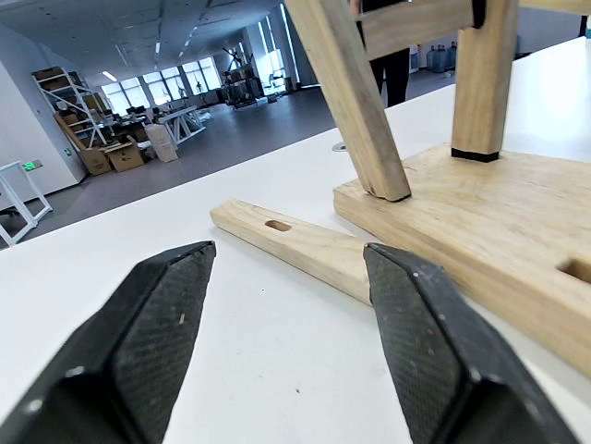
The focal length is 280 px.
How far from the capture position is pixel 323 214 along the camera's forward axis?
0.915ft

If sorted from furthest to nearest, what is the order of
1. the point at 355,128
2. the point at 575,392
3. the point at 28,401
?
1. the point at 355,128
2. the point at 575,392
3. the point at 28,401

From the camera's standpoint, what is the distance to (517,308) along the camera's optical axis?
0.13 meters

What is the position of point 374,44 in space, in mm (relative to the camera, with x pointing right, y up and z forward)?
(51, 124, 181)

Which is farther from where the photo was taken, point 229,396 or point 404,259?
point 229,396

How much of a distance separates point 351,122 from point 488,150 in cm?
12.4

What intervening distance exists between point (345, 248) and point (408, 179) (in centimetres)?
10.1

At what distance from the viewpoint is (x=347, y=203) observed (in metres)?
0.25

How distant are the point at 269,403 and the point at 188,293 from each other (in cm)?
8.5

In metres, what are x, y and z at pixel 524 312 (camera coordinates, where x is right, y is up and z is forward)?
(0.107, -0.035, 0.131)

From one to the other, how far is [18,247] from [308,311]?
474 mm

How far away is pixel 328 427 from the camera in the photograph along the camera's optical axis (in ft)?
0.39

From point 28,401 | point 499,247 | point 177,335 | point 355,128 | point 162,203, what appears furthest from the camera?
point 162,203

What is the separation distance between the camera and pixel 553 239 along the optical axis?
142 mm

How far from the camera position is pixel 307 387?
135mm

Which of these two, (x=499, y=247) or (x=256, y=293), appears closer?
(x=499, y=247)

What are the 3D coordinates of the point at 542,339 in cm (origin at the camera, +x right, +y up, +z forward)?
(11.2, -4.6, 12.7)

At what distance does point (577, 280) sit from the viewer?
0.12 metres

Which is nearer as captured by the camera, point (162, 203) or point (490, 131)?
point (490, 131)

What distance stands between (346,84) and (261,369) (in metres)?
0.17

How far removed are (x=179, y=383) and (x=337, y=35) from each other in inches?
7.09

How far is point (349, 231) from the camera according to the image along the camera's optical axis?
0.24 metres

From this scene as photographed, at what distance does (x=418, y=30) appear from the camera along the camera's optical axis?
189 millimetres
